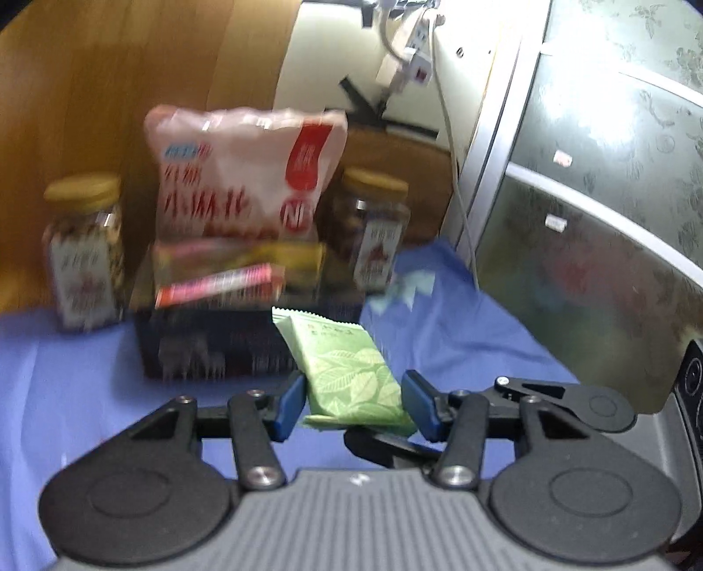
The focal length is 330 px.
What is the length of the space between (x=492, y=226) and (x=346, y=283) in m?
0.410

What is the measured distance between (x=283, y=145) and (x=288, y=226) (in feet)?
0.311

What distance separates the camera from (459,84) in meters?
0.486

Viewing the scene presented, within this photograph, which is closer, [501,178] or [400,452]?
[400,452]

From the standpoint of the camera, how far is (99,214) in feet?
0.768

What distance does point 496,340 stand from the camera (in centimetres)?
43.1

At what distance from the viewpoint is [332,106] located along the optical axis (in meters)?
0.394

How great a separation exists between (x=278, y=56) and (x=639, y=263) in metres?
0.599

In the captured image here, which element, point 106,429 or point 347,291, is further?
point 347,291

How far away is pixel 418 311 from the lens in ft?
1.441

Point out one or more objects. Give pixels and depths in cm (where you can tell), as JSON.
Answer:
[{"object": "blue-covered tabletop", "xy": [66, 374]}, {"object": "tall pink bag", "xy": [245, 176], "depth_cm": 31.6}, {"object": "dark basket", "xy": [211, 347], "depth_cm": 25.0}]

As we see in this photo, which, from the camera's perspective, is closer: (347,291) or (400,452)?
(400,452)

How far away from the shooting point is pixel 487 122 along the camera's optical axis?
1.762ft

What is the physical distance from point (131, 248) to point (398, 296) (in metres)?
0.370

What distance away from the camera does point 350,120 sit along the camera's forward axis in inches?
16.40

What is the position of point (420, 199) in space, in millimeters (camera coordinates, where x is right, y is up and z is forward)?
(112, 187, 566)

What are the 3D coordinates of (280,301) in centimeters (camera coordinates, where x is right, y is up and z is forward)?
(-6.3, 0.1, 25.8)

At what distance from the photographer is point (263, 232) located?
348 mm
